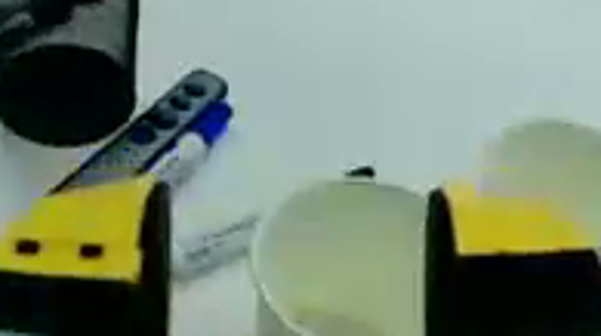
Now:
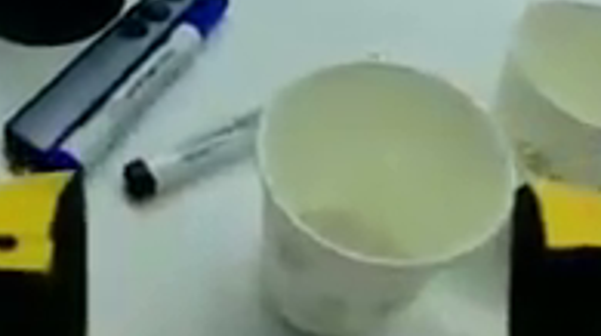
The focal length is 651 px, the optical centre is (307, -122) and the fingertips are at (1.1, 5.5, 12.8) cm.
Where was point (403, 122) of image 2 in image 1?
[390, 235]
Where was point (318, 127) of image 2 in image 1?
[312, 237]
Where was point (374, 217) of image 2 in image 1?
[360, 316]
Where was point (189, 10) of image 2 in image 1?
[195, 120]
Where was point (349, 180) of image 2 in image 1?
[338, 284]
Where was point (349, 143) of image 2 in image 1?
[337, 251]
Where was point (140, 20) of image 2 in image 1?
[149, 126]
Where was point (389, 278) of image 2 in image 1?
out of view
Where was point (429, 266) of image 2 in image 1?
out of view
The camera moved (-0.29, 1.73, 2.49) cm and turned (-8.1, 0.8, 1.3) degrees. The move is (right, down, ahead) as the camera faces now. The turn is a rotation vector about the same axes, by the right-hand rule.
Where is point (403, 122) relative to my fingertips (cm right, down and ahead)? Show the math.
In image 1: (390, 235)
Lens distortion: too large to triangulate
Depth by eye ≈ 20.2 cm
Right of the camera ≈ 3.2 cm
Down from the camera ≈ 8.1 cm
From the fingertips = (right, down, depth) - fingertips = (3.2, 8.1, 20.2) - (1.1, 5.5, 12.8) = (2.1, 2.6, 7.4) cm
Between the fingers? no
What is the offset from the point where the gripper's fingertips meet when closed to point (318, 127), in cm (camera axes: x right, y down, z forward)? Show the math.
In image 1: (312, 237)
Lens distortion: too large to triangulate
Depth by eye ≈ 20.1 cm
Right of the camera ≈ 0.4 cm
Down from the camera ≈ 8.1 cm
From the fingertips = (right, down, depth) - fingertips = (0.4, 8.1, 20.1) - (1.1, 5.5, 12.8) = (-0.7, 2.6, 7.3) cm
Between the fingers? no
